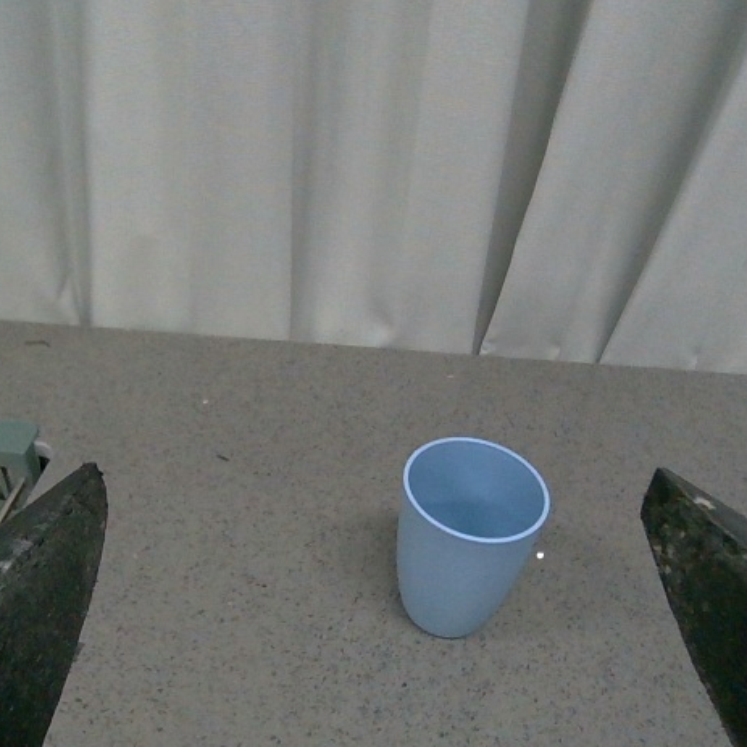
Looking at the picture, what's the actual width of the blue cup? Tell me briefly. The physical width of the blue cup comes out to 7.0 centimeters.
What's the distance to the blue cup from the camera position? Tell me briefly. From where the picture was taken, the blue cup is about 40.0 centimeters away.
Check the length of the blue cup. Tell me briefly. The span of the blue cup along its longest direction is 11.7 centimeters.
